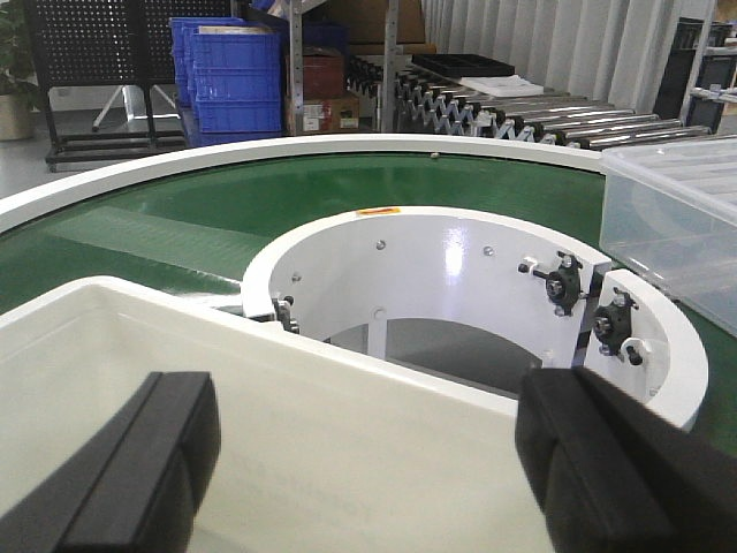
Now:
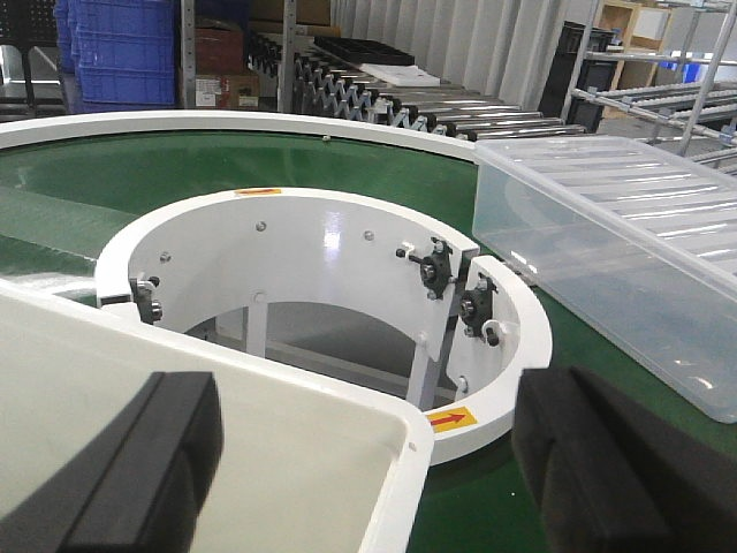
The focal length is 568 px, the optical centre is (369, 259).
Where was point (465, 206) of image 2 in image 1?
[587, 217]
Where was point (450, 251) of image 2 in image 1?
[580, 266]
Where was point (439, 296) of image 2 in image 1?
[568, 313]
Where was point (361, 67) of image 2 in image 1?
[460, 81]
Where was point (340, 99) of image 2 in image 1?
[440, 115]
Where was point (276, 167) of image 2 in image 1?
[388, 186]
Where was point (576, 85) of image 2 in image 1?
[695, 84]
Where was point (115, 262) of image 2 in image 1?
[257, 282]
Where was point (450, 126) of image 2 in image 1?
[560, 134]
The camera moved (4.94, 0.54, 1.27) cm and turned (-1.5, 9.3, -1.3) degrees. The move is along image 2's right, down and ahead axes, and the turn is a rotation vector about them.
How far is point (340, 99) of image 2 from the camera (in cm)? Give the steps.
Same point in image 1: (440, 115)
Lens distortion: small
Corrected for the turn = (440, 115) rotated by (1.5, -9.3, 1.3) degrees = (351, 101)
Shift in x = 351 - 340 = 11 px
Pixels from centre = 351 - 369 = -18 px
Depth = (focal length · move right - pixels from centre · move ahead) / shift = (568 · 4.94 - (-18) · 1.27) / 11 = (2805.92 - (-22.86)) / 11 = 2828.78 / 11 = 257.2 cm
